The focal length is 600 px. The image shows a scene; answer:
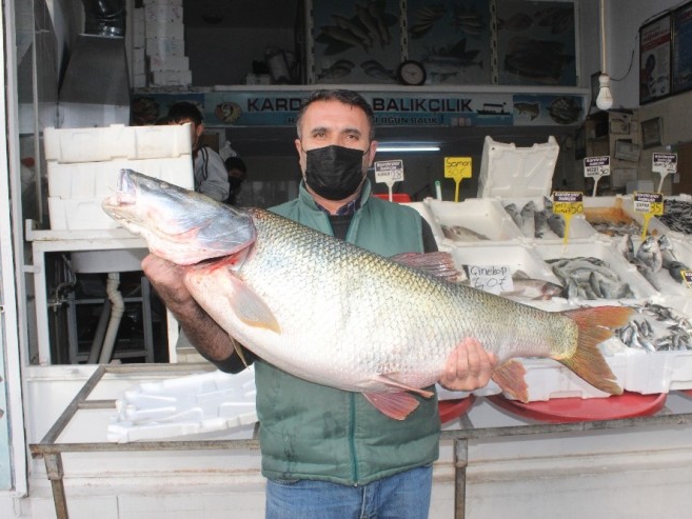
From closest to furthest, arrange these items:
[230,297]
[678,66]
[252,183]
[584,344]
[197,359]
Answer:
1. [230,297]
2. [584,344]
3. [197,359]
4. [678,66]
5. [252,183]

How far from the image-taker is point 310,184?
6.66 feet

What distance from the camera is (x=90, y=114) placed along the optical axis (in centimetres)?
473

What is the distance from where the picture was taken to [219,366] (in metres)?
1.95

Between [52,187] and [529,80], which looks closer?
[52,187]

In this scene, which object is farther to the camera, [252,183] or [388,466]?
[252,183]

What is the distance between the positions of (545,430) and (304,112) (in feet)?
4.80

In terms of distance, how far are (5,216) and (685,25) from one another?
6.69m

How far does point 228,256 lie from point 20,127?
2.27 meters

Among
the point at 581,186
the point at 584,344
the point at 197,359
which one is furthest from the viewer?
the point at 581,186

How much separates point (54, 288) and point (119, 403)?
4.48ft

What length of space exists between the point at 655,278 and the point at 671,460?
38.9 inches

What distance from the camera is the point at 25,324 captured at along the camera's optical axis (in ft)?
10.0

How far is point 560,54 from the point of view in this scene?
8725 mm

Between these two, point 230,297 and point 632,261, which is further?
point 632,261

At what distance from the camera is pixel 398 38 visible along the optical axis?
8407 millimetres

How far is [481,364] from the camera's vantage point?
5.66ft

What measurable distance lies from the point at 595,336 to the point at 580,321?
0.06m

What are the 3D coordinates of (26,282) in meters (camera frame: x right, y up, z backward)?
(-1.66, -0.12, -3.18)

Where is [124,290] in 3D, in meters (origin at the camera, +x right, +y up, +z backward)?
(-1.68, -0.23, -4.63)

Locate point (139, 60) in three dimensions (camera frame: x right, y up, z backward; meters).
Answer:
(-2.47, 2.38, -7.28)

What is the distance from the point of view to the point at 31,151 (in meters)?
3.51

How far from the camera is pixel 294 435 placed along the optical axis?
1826 mm
